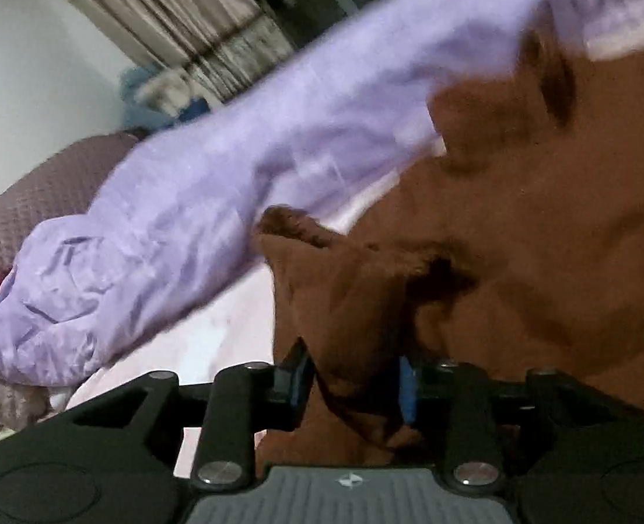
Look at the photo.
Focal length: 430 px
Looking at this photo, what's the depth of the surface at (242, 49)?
Roughly 2.161 m from the viewpoint.
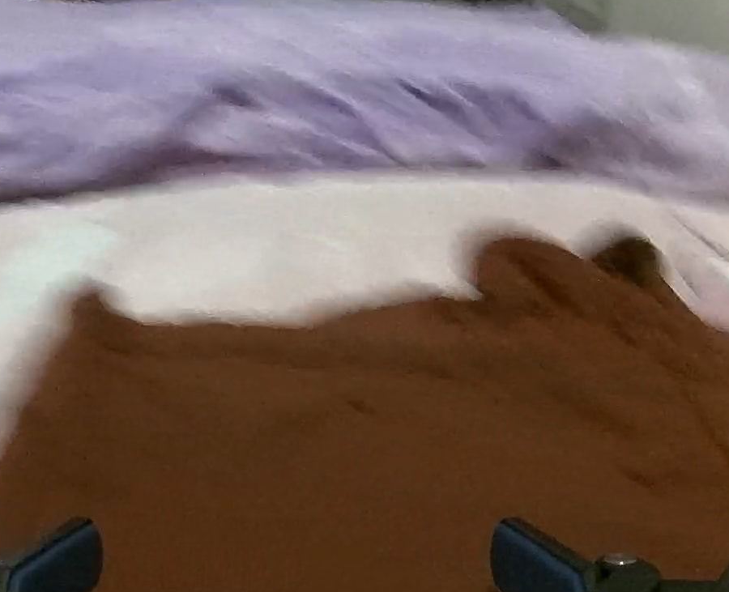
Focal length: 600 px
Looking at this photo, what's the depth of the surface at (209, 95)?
Roughly 0.553 m from the viewpoint.
